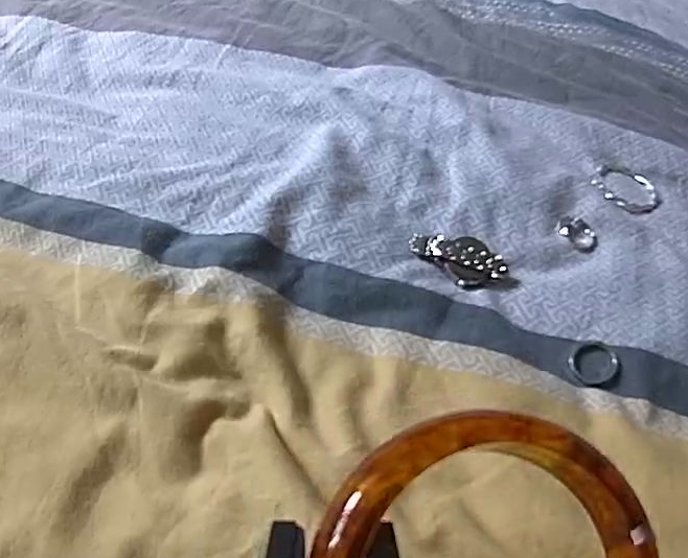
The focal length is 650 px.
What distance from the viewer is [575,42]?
1.600ft

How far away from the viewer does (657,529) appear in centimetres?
20.2

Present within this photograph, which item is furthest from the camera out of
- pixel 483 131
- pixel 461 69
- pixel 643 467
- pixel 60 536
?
pixel 461 69

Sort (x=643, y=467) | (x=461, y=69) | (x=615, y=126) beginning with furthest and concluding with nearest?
1. (x=461, y=69)
2. (x=615, y=126)
3. (x=643, y=467)

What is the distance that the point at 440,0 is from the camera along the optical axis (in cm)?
51.4

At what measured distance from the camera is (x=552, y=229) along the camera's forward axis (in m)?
0.31

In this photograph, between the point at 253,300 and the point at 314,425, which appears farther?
the point at 253,300

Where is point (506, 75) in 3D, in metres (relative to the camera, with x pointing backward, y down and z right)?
(-0.418, -0.142, 0.110)

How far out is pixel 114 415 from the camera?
0.22 meters

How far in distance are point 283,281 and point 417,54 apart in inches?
9.23

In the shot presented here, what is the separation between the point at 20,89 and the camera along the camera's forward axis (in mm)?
369

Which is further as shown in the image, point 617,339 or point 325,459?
point 617,339

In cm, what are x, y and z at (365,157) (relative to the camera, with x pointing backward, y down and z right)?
(-33.2, -6.4, 1.1)

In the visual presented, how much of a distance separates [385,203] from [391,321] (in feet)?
0.24

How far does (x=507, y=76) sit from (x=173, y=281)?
0.908 ft

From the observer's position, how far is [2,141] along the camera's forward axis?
1.073 feet

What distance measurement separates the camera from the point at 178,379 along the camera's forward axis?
0.770ft

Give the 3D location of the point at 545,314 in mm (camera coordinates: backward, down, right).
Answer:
(-276, 14, 90)

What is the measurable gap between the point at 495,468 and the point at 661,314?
12.2 cm

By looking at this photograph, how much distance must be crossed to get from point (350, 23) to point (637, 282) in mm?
291

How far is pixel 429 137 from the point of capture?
1.152ft

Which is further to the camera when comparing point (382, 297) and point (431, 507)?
point (382, 297)

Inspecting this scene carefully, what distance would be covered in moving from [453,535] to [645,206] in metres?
0.23
